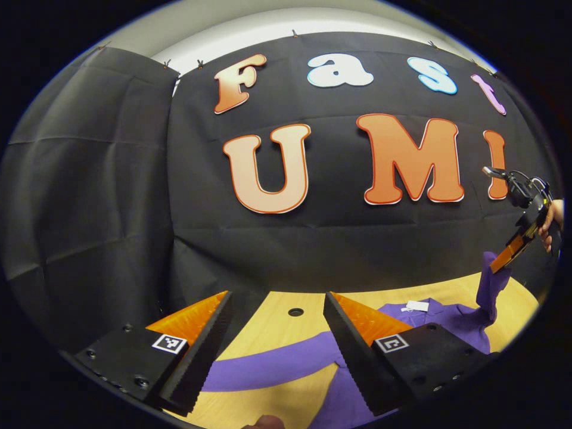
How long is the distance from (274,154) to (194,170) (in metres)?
0.119

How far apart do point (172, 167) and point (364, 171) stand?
0.857ft

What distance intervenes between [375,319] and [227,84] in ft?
1.067

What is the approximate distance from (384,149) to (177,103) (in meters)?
0.310

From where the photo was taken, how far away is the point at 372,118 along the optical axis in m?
0.159

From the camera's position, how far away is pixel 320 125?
0.175 meters

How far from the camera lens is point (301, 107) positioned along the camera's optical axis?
179mm

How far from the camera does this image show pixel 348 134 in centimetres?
16.9

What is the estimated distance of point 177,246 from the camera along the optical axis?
0.869 ft

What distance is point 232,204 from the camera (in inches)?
9.10

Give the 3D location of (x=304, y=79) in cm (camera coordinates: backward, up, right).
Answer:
(-17.0, 18.0, 2.4)

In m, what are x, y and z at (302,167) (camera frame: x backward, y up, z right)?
(-0.190, 0.055, 0.017)

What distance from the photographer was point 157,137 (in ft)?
0.721

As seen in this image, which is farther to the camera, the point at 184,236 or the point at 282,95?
the point at 184,236

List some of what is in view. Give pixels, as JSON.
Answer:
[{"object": "sleeve", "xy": [490, 289]}]

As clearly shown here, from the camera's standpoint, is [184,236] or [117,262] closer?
[117,262]

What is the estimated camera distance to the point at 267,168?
206 millimetres
